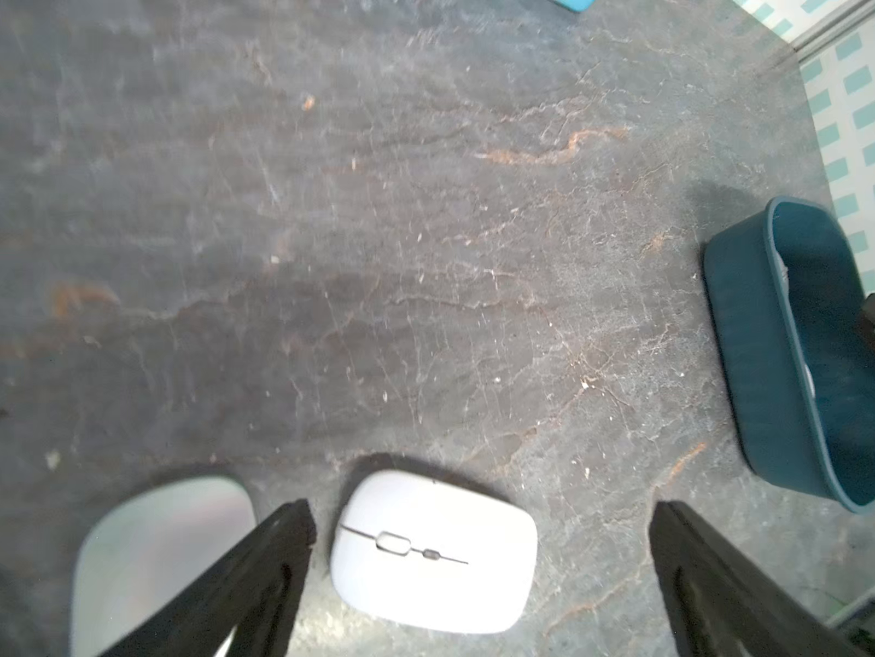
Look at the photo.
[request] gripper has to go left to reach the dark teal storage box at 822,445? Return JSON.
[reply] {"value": false}
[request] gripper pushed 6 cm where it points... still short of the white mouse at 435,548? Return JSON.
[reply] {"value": false}
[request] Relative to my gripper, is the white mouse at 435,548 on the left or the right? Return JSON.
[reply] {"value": "left"}
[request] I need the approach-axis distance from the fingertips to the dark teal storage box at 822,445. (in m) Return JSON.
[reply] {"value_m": 0.136}
